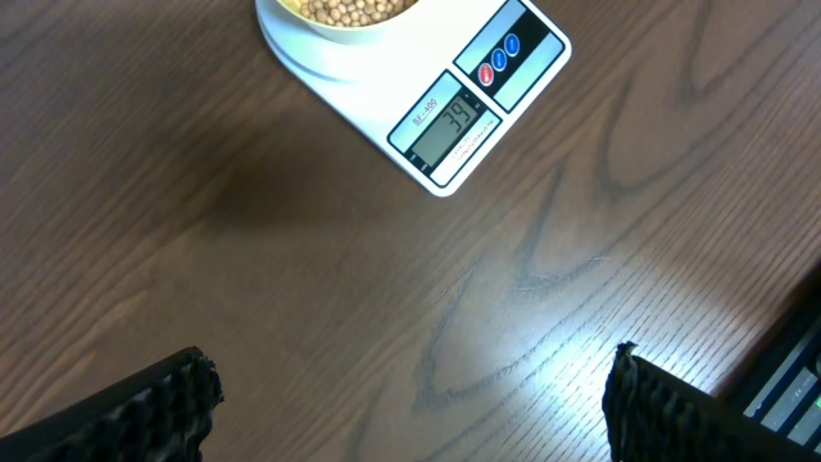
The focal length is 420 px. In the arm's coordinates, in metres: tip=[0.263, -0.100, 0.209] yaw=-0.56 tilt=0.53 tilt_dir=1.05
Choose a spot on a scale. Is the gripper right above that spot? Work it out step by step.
Scale: pixel (431, 87)
Where the gripper would land: (418, 298)
Gap right in the image ≈ 0.008 m
Gap up in the image ≈ 0.151 m
Image right, in the arm's axes = (cos(yaw), sin(yaw)) = (cos(-0.56), sin(-0.56)) = (0.847, -0.531)
Image up, in the arm's axes = (-sin(yaw), cos(yaw)) = (0.531, 0.847)
Move = gap right × image right + gap up × image up = 0.008 × (0.847, -0.531) + 0.151 × (0.531, 0.847) = (0.087, 0.124) m
Target = tip + move = (0.263, -0.100) + (0.087, 0.124) = (0.350, 0.024) m
Length of the move = √(0.087² + 0.124²) = 0.151 m
Lined up (within 0.02 m)? 0.151 ≥ 0.02, so no
